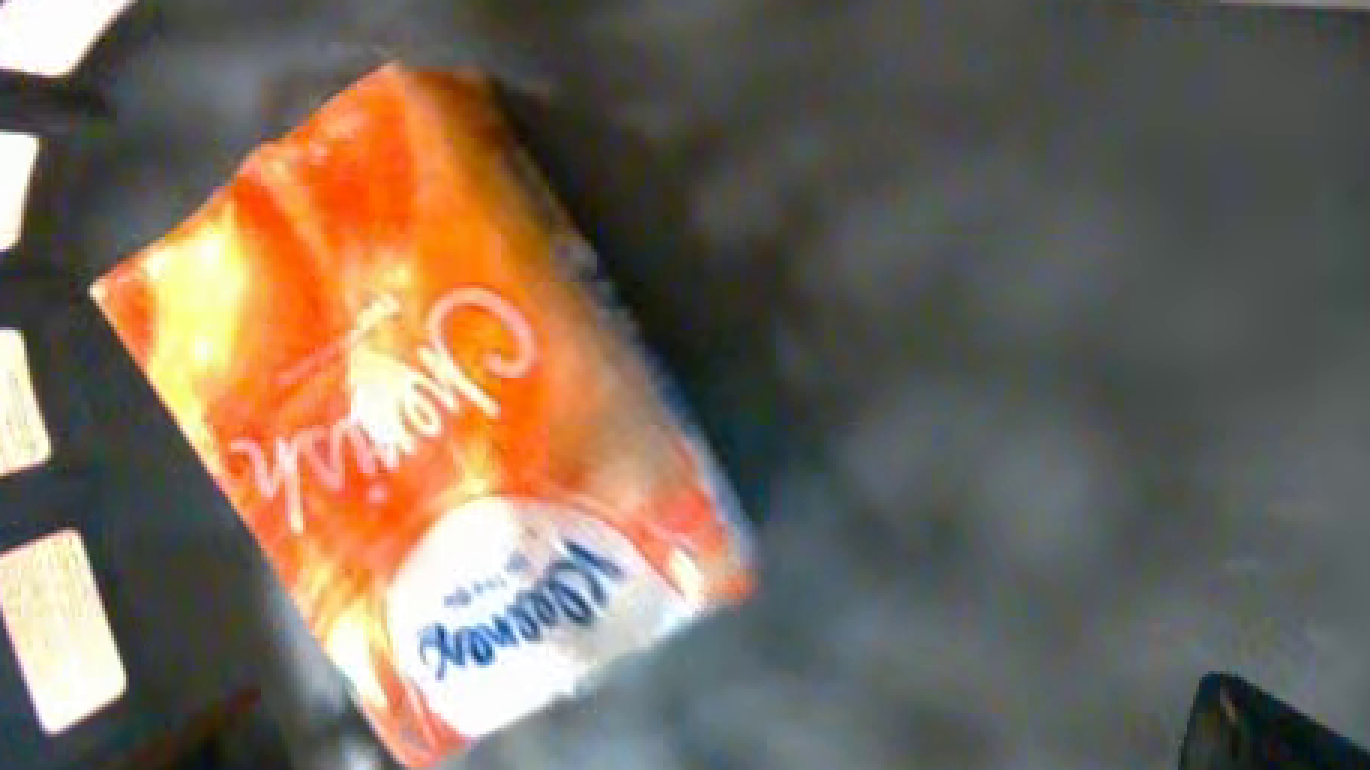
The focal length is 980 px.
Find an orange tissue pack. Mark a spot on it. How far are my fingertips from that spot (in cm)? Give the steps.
Where the fingertips would meet: at (734, 736), depth ≈ 9.5 cm
Orange tissue pack: at (376, 334), depth ≈ 11.0 cm
Forward = object depth - fingertip depth = 11.0 - 9.5 = 1.5 cm
Right of the fingertips ≈ -4.1 cm
Down from the fingertips ≈ -4.0 cm
Total distance = √(forward² + right² + down²) = √(1.5² + (-4.1)² + (-4.0)²) = 5.9 cm
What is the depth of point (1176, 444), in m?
0.12
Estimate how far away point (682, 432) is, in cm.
11.4
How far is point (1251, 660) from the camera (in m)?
0.12
